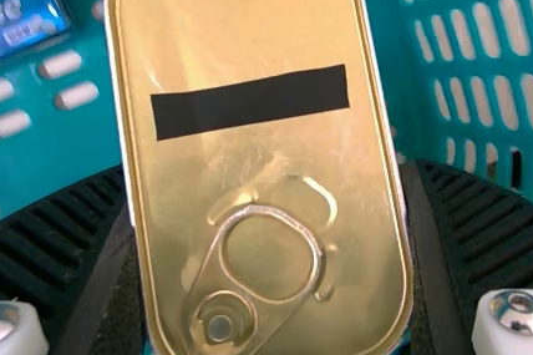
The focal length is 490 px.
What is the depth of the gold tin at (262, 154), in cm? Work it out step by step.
Physical span ≈ 5.8 cm
Edge pixels: (124, 176), (389, 134)
Apparent span = √((389 − 124)² + (176 − 134)²) = 268 px
Distance = focal length × physical span / apparent span = 490 × 5.8 / 268 = 10.6 cm
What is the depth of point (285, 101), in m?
0.108
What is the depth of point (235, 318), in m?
0.100
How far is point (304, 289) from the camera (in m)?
0.103
